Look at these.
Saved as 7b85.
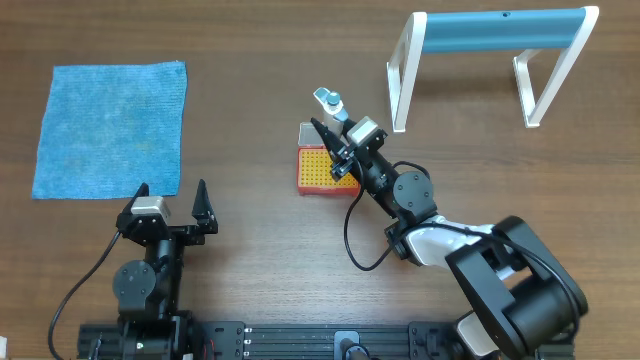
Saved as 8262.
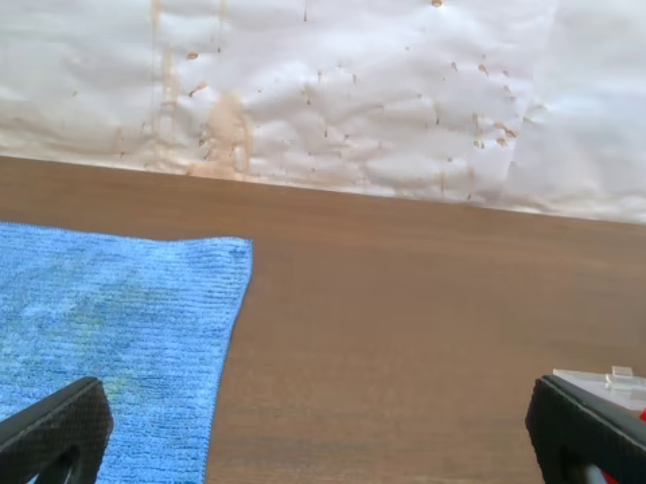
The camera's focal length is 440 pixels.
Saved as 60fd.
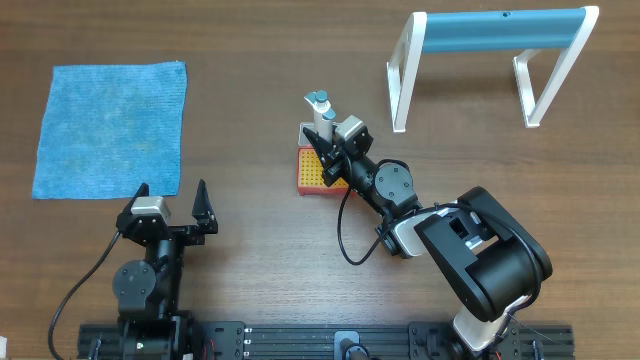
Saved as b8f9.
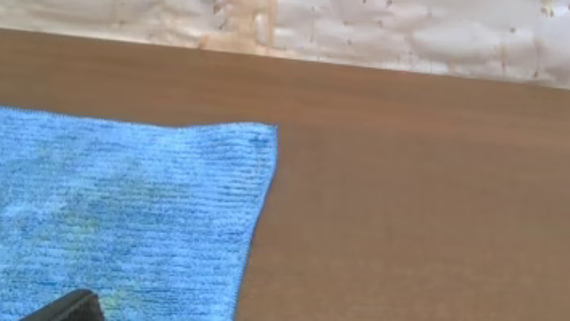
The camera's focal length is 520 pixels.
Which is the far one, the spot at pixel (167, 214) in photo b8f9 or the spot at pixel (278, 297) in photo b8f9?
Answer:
the spot at pixel (167, 214) in photo b8f9
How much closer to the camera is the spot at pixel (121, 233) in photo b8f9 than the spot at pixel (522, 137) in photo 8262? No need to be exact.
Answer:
0.23 m
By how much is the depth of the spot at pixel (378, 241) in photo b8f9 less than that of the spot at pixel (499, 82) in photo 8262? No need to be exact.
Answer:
0.20 m
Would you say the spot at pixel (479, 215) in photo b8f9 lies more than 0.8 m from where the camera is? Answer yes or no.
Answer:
no
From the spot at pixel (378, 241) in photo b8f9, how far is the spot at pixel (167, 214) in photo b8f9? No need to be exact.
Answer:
about 0.15 m
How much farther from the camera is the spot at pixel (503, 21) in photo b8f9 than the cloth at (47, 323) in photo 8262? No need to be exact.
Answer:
0.23 m
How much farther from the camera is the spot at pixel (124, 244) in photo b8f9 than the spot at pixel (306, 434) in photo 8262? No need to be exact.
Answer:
0.07 m
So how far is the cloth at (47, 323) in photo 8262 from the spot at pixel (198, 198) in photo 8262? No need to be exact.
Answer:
about 0.25 m
